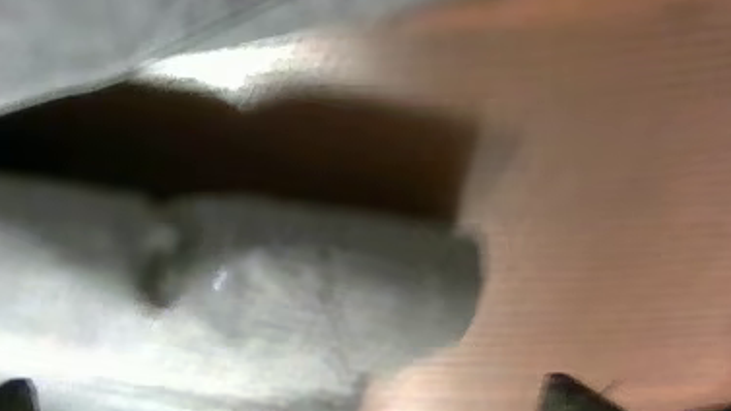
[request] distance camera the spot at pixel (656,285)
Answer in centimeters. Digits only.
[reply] 23.1
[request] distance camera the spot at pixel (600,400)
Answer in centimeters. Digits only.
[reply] 8.7
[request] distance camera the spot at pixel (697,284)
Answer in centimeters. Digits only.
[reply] 23.1
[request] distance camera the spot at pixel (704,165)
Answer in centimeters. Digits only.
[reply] 20.3
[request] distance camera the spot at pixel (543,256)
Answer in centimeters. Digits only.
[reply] 22.3
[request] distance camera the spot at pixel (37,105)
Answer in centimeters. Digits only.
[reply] 18.6
